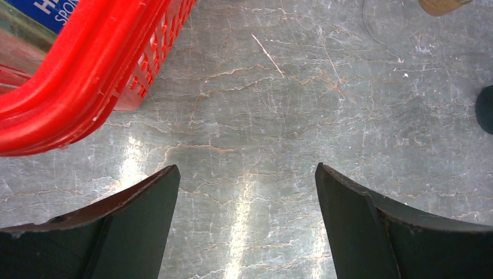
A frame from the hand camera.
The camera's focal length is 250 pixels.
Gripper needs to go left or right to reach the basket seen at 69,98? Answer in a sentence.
For the basket seen at 69,98, it's left.
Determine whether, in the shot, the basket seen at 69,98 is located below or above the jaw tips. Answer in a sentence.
In the shot, the basket seen at 69,98 is above the jaw tips.
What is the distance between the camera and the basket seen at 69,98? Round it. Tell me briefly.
Looks like 2 inches.
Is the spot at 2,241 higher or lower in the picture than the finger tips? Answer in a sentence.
In the picture, the spot at 2,241 appears lower than the finger tips.
